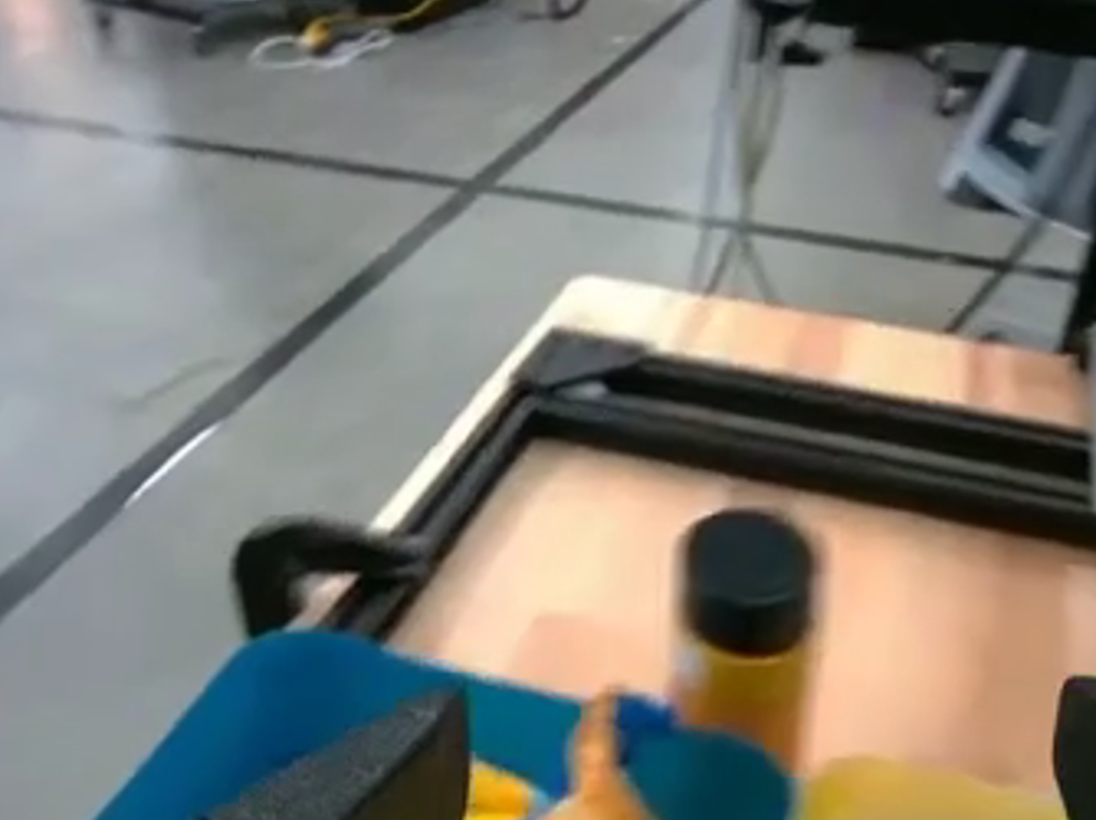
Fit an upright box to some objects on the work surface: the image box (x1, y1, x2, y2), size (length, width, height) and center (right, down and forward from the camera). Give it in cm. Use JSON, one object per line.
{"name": "bottle with black cap", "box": [673, 508, 817, 768], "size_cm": [4.8, 3.9, 11.5], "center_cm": [6.1, 9.4, 33.8]}

